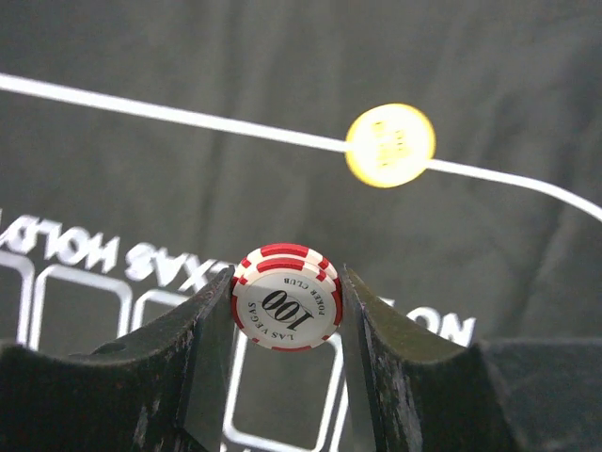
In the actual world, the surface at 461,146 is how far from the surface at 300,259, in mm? roughly 152 millimetres
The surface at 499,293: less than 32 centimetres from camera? yes
